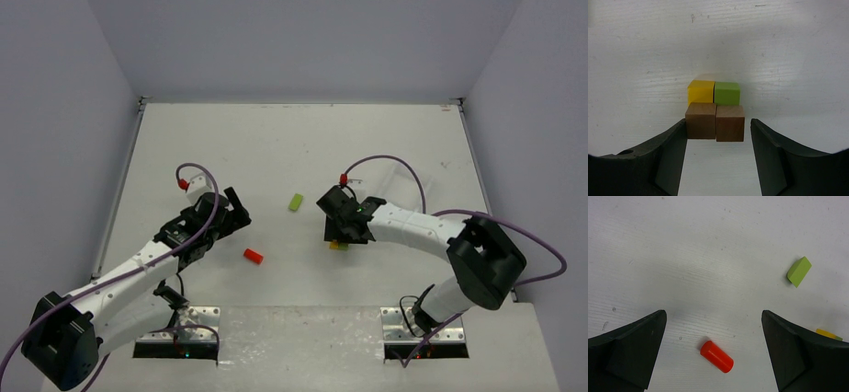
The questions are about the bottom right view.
- can u tell if the lime green wedge @ (799,271) is left or right of gripper
- right
- Distance of the red-orange cylinder @ (717,356) from the gripper fingertips in centimeters?
- approx. 10.0 centimetres
- How far in the gripper's pointing direction does the lime green wedge @ (799,271) lie beyond the fingertips in centimeters?
- approx. 13.2 centimetres
